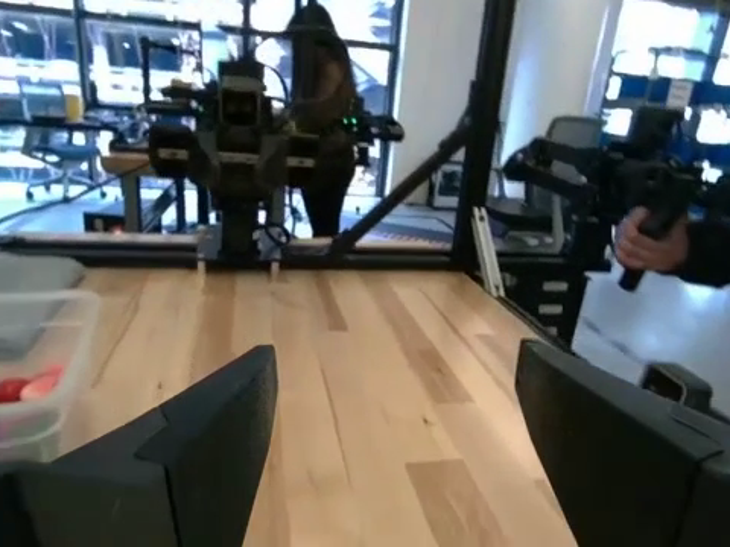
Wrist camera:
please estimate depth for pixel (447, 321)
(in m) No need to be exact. Approximately 0.62 meters.
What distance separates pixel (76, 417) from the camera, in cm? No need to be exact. Somewhere near 38 centimeters.
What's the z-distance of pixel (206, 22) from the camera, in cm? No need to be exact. Roughly 379 centimeters from the viewpoint.
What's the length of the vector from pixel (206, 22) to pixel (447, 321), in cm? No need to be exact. It comes to 399 centimeters.
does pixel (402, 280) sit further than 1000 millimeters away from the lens Nope
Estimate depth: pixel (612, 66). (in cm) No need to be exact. 463 centimeters from the camera.
